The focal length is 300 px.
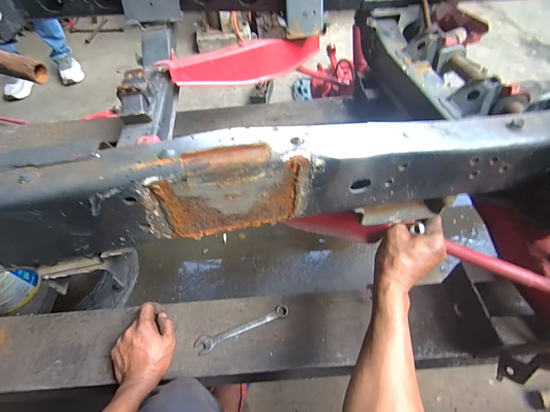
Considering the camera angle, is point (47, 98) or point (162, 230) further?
point (47, 98)

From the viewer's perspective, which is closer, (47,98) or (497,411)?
(497,411)

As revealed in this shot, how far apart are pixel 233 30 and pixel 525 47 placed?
1.621 m

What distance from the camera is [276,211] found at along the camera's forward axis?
1.121 feet

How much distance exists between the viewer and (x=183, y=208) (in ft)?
0.995

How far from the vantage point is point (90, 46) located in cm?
183.6

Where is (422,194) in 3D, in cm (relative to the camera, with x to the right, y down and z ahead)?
(19.0, -1.4, 38.0)

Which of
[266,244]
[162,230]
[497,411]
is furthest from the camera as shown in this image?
[266,244]

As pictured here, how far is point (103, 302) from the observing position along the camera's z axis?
3.077 feet

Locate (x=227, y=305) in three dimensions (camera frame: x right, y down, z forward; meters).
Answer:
(-0.090, 0.191, 0.563)

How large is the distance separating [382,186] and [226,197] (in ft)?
0.602

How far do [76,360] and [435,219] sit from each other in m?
0.630

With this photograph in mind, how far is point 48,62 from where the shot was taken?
5.185ft

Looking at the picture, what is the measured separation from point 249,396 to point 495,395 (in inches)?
24.97

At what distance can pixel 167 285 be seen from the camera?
997 mm

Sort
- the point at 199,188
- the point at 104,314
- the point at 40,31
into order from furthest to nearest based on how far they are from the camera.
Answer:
1. the point at 40,31
2. the point at 104,314
3. the point at 199,188

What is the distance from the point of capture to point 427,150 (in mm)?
317

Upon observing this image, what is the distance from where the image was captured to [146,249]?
3.496 feet

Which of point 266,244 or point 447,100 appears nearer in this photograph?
point 447,100

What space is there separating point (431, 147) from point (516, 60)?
5.865ft

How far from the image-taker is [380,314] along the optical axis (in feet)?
1.216

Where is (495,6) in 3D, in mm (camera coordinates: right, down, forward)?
(1434, -1293, 1917)

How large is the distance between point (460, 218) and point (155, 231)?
3.628ft
